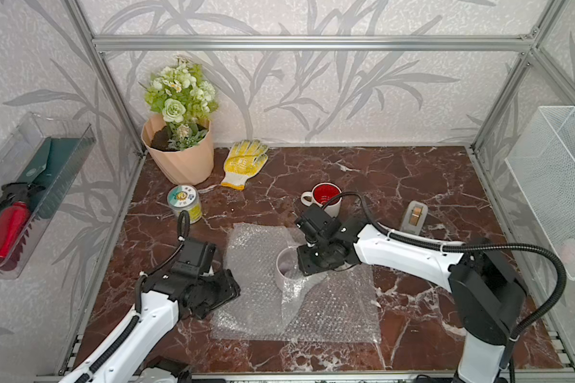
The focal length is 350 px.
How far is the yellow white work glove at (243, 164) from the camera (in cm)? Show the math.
Real size ≈ 12.6 cm
Edge pixels: (226, 157), (260, 170)
Apparent size = √((260 − 226)² + (170 − 157)²) = 36 px
Depth = focal length × real size / apparent size = 350 × 12.6 / 36 = 122.5 cm
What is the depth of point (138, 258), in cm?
96.5
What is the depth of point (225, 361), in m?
0.804
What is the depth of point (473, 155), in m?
1.240
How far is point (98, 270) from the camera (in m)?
0.993
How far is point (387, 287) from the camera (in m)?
0.914
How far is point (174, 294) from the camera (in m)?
0.573
